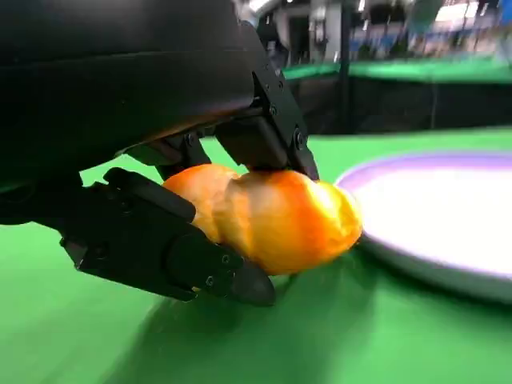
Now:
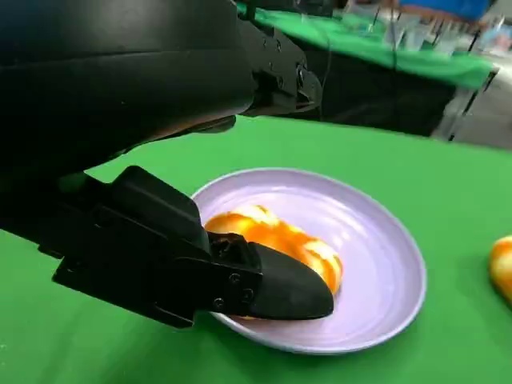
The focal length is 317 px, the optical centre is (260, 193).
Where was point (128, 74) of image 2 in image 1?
on the gripper
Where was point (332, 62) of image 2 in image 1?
[439, 92]
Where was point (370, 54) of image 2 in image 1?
[483, 75]
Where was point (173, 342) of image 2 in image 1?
[359, 303]
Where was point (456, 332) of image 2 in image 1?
out of view
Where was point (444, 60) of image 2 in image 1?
out of view
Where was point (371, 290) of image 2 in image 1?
out of view
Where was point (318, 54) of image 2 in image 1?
[421, 90]
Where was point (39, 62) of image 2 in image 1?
on the gripper
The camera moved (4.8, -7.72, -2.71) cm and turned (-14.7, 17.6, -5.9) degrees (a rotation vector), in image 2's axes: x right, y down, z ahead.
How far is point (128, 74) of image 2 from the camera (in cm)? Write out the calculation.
Match in image 1: it moves with the camera, so can't triangulate
Estimated depth ≈ 6.1 cm
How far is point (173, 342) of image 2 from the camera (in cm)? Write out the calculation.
Match in image 1: (359, 303)
Lens distortion: small
With the camera's turn undone = (359, 303) rotated by (14.7, -17.6, 5.9) degrees = (249, 218)
Disparity in y = 218 − 342 = -124 px
Pixels from centre = 218 − 193 = 25 px
Depth = (focal length × move down − pixels from centre × move ahead) / disparity = (317 × (-7.72) − 25 × (-2.71)) / (-124) = (-2447.24 − (-67.75)) / (-124) = -2379.49 / (-124) = 19.2 cm
